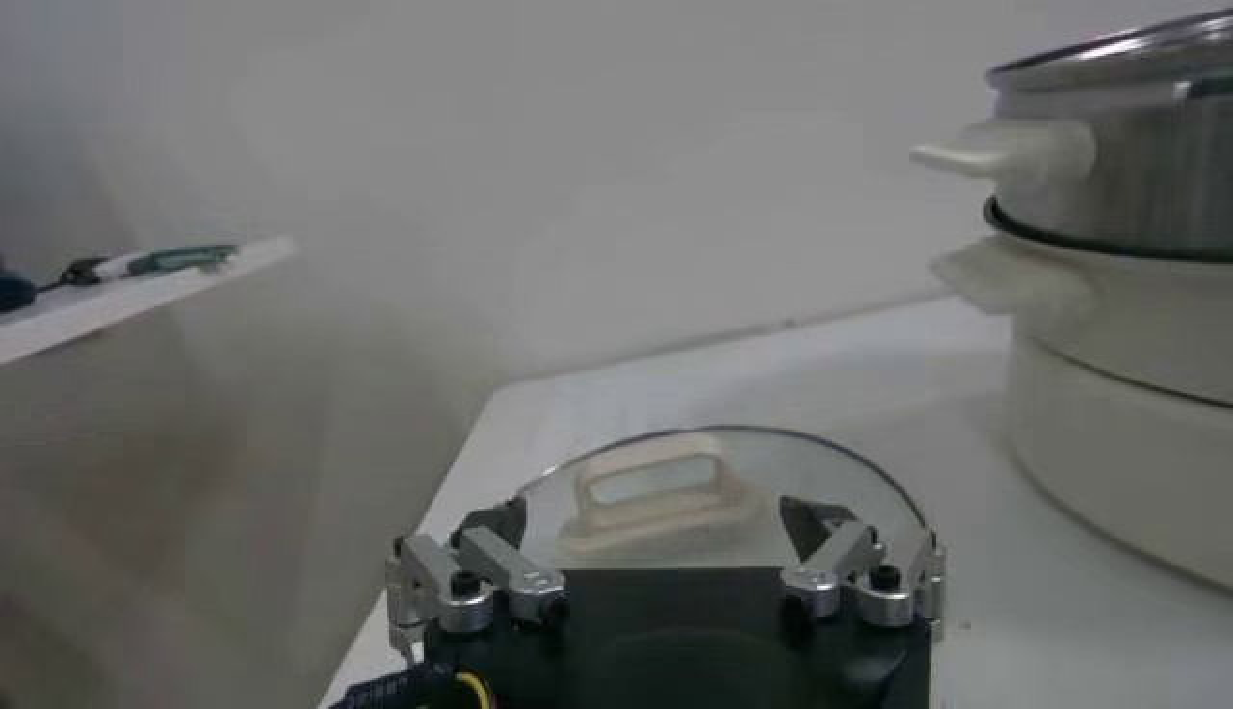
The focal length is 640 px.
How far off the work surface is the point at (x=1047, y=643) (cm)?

approximately 0.0 cm

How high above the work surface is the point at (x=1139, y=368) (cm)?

approximately 9.7 cm

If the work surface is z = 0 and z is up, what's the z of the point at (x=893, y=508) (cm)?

approximately 0.0 cm

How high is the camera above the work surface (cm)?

approximately 23.4 cm

